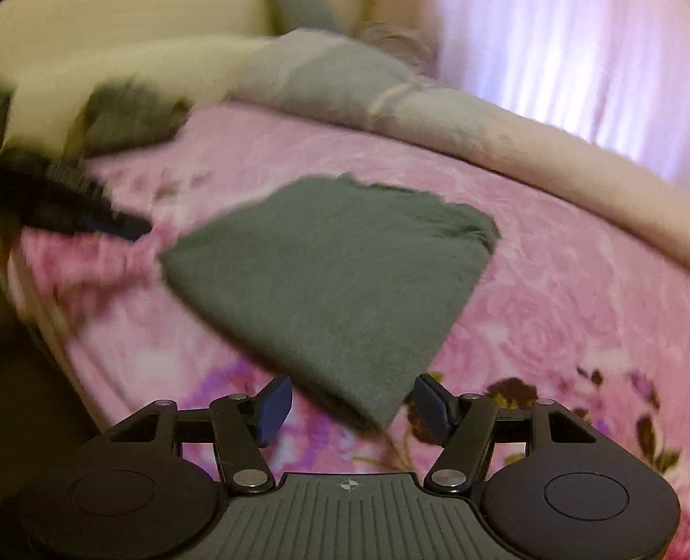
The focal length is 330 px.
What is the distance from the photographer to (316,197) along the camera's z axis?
336mm

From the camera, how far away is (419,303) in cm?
21.8

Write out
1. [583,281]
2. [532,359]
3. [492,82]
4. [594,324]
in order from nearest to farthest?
1. [532,359]
2. [594,324]
3. [583,281]
4. [492,82]

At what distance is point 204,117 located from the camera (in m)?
0.739

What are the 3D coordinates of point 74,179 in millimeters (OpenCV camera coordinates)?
(-211, -83, 192)

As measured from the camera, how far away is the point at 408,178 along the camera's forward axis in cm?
43.7

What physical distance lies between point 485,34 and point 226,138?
1.494 m

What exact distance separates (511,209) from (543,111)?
1.365 m

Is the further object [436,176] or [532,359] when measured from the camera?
[436,176]

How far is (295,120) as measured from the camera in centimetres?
70.5

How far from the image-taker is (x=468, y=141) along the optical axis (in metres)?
0.619

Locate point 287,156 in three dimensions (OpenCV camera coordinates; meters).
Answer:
(-0.084, -0.185, 0.472)

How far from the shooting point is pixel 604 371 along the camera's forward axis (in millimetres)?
185

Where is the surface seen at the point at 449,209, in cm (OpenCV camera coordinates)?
(11.8, -8.1, 36.2)

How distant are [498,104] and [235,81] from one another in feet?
4.019

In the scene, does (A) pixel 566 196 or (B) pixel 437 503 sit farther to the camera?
(A) pixel 566 196

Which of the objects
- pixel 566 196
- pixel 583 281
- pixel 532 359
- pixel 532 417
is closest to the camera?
pixel 532 417

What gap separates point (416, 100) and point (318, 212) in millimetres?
540

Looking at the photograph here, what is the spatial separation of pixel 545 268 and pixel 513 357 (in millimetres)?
146

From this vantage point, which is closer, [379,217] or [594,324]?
[594,324]

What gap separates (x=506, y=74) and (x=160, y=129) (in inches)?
60.57

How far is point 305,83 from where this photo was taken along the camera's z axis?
2.630 ft

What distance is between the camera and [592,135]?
1.177 metres
